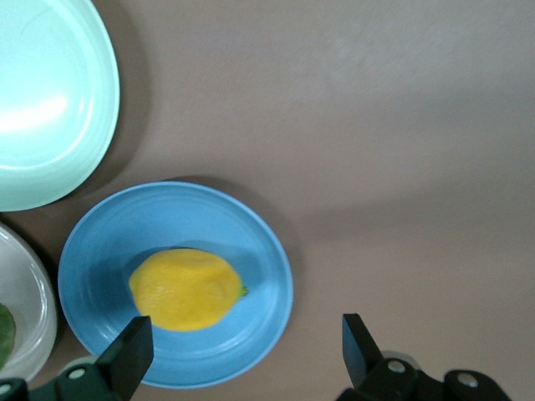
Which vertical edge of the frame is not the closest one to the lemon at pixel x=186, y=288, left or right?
Right.
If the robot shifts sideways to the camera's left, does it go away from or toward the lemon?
Toward.
